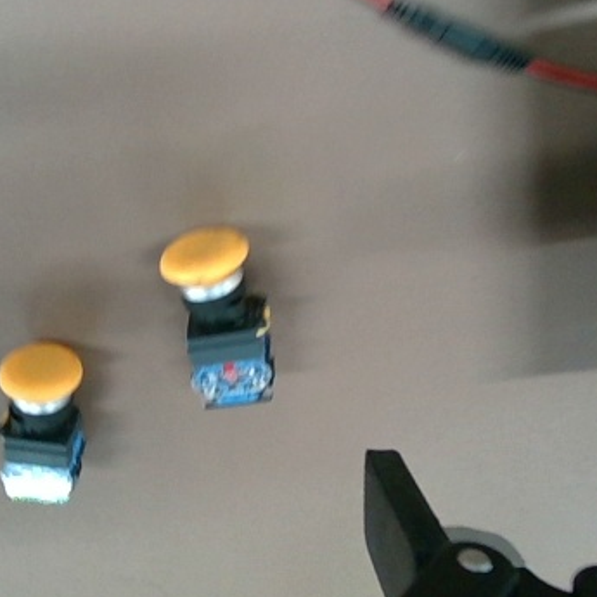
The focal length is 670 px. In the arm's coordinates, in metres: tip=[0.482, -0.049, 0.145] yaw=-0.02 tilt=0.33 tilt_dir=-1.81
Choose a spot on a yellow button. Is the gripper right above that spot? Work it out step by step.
Yellow button: at (205, 256)
Spot straight below the gripper: (213, 218)
Gap right in the picture ≈ -0.002 m
Gap up in the picture ≈ -0.008 m
Picture right, in the arm's axes = (cos(yaw), sin(yaw)) = (cos(-0.02), sin(-0.02)) = (1.000, -0.020)
Picture up, in the arm's axes = (-sin(yaw), cos(yaw)) = (0.020, 1.000)
Move = gap right * picture right + gap up * picture up = -0.002 * (1.000, -0.020) + (-0.008) * (0.020, 1.000) = (-0.002, -0.008) m
Goal = tip + move = (0.482, -0.049) + (-0.002, -0.008) = (0.480, -0.057) m
Length of the move = sqrt((-0.002)^2 + (-0.008)^2) = 0.008 m
Lined up (within 0.02 m)? 0.008 < 0.02, so yes
